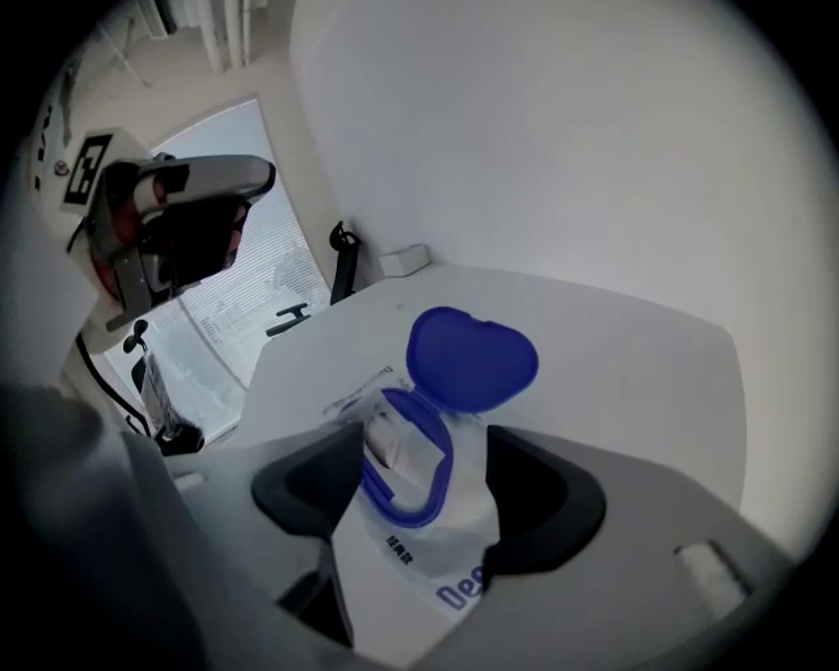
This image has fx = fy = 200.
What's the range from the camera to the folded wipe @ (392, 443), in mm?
124 millimetres
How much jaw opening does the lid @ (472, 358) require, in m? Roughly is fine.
0.07 metres
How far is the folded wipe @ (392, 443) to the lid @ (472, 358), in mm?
83 millimetres
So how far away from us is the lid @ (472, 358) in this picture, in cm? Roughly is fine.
14 centimetres
